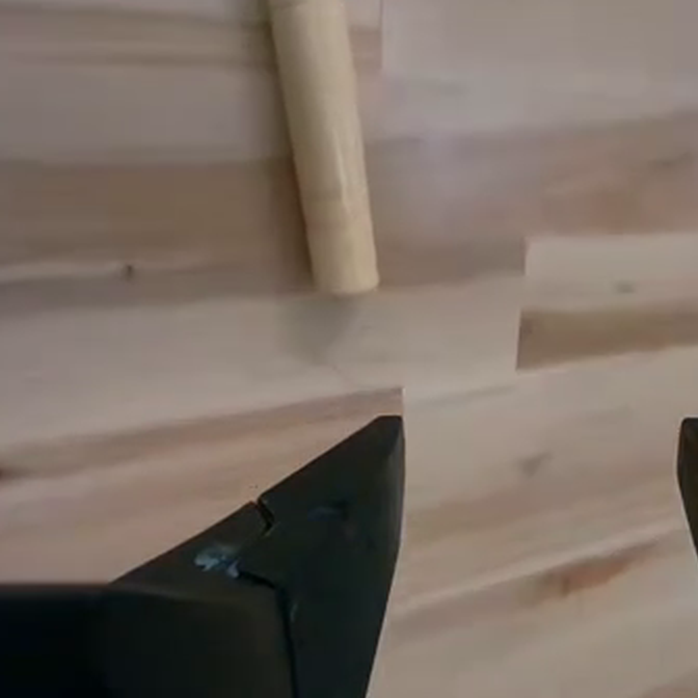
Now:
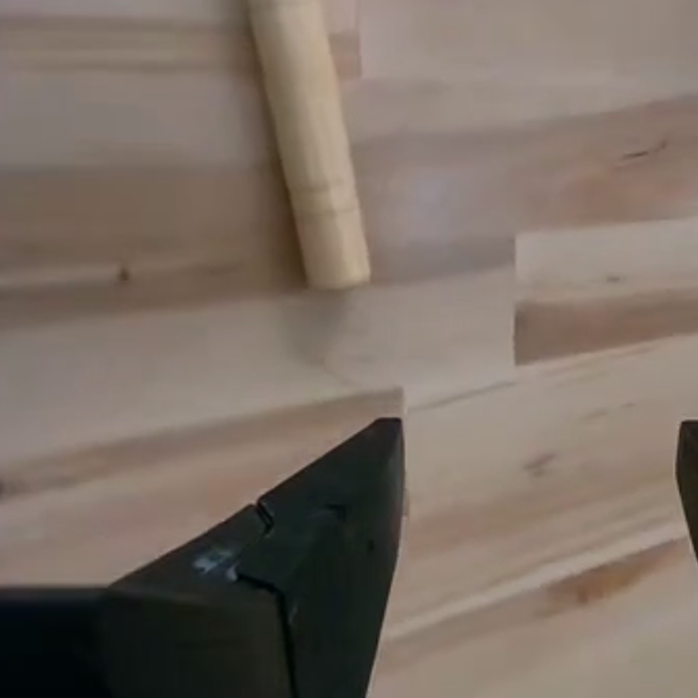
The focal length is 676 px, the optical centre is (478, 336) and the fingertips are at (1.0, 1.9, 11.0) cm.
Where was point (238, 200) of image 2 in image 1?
[249, 200]
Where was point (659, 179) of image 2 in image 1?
[679, 189]
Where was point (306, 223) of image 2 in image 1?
[316, 230]
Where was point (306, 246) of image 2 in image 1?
[316, 253]
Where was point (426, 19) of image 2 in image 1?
[452, 18]
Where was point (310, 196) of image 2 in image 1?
[322, 203]
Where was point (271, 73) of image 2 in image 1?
[287, 74]
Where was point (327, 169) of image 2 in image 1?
[340, 176]
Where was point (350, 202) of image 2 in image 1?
[361, 209]
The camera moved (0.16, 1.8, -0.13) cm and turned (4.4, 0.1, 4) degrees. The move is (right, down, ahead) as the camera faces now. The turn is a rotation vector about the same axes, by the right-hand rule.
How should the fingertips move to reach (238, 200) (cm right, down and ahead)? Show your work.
Match in image 1: (249, 200)
Lens distortion: small
With the camera's turn undone = (249, 200) rotated by (-4.4, -0.1, -4) degrees = (243, 269)
Parallax in y = 269 − 200 = 69 px
Pixels from centre = 269 − 336 = -67 px
Depth = (focal length × move down − pixels from centre × move ahead) ÷ parallax = (676 × 1.8 − (-67) × (-0.13)) ÷ 69 = (1216.8 − 8.71) ÷ 69 = 1208.09 ÷ 69 = 17.5 cm
Right of the camera = (x − centre x) × depth ÷ focal length = (238 − 478) × 17.5 ÷ 676 = -6.2 cm
Down from the camera = (y − centre y) × depth ÷ focal length = (200 − 336) × 17.5 ÷ 676 = -3.5 cm
Offset = (right, down, depth) − fingertips = (-6.2, -3.5, 17.5) − (1.0, 1.9, 11.0) = (-7.2, -5.4, 6.5) cm
Between the fingers? no
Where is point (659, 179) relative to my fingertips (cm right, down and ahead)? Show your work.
Match in image 1: (679, 189)
Lens distortion: small
With the camera's turn undone = (679, 189) rotated by (-4.4, -0.1, -4) degrees = (666, 229)
Parallax in y = 229 − 179 = 50 px
Pixels from centre = 229 − 336 = -107 px
Depth = (focal length × move down − pixels from centre × move ahead) ÷ parallax = (676 × 1.8 − (-107) × (-0.13)) ÷ 50 = (1216.8 − 13.91) ÷ 50 = 1202.89 ÷ 50 = 24.1 cm
Right of the camera = (x − centre x) × depth ÷ focal length = (659 − 478) × 24.1 ÷ 676 = 6.5 cm
Down from the camera = (y − centre y) × depth ÷ focal length = (179 − 336) × 24.1 ÷ 676 = -5.6 cm
Offset = (right, down, depth) − fingertips = (6.5, -5.6, 24.1) − (1.0, 1.9, 11.0) = (5.5, -7.5, 13.1) cm
Between the fingers? no
